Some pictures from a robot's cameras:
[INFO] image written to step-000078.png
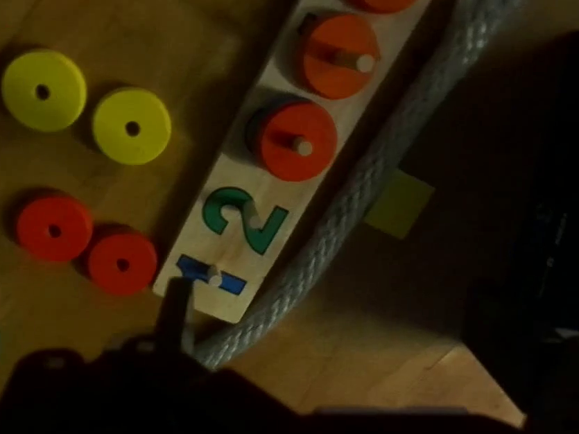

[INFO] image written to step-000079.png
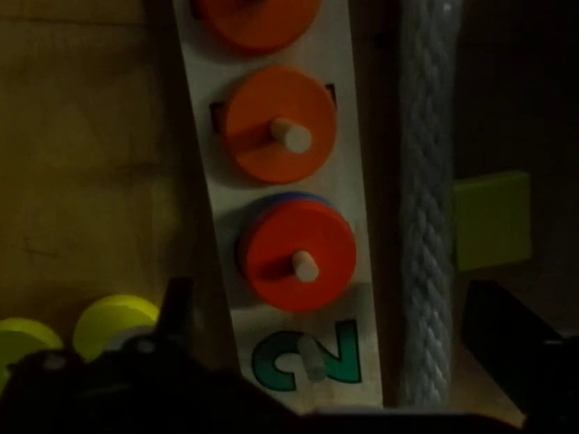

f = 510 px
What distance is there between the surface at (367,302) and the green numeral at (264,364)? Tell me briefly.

Somewhere around 46 mm.

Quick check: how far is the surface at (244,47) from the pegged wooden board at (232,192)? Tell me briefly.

Looks like 48 mm.

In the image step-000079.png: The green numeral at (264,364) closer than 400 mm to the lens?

Yes.

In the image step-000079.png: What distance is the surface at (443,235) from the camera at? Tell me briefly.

183 mm.

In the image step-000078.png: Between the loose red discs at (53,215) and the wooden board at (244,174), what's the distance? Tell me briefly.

Somewhere around 97 mm.

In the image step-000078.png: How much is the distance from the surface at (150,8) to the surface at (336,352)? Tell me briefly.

Just about 221 mm.

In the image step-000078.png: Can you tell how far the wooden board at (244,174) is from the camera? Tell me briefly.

Maybe 253 mm.

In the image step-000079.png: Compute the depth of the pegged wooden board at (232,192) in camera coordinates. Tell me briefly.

Approximately 173 mm.

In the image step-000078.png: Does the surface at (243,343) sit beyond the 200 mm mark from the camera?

Yes.

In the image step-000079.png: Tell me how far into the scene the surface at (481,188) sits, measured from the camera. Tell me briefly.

The surface at (481,188) sits about 189 mm away.

